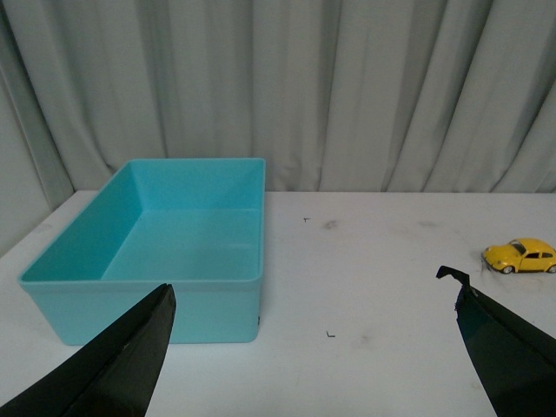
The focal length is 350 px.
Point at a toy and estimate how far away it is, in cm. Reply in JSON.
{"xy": [527, 254], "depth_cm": 47.5}
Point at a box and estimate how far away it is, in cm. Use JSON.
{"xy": [113, 254], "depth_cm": 52.0}
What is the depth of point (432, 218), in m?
0.642
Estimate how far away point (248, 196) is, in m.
0.612
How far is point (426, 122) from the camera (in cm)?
60.7
